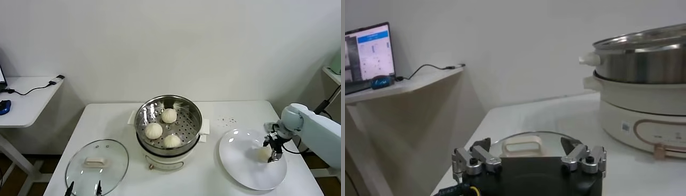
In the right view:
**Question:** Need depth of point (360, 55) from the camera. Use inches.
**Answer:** Somewhere near 30.4 inches.

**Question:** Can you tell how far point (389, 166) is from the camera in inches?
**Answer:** Somewhere near 40.5 inches.

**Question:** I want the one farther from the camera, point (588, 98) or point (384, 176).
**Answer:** I think point (384, 176).

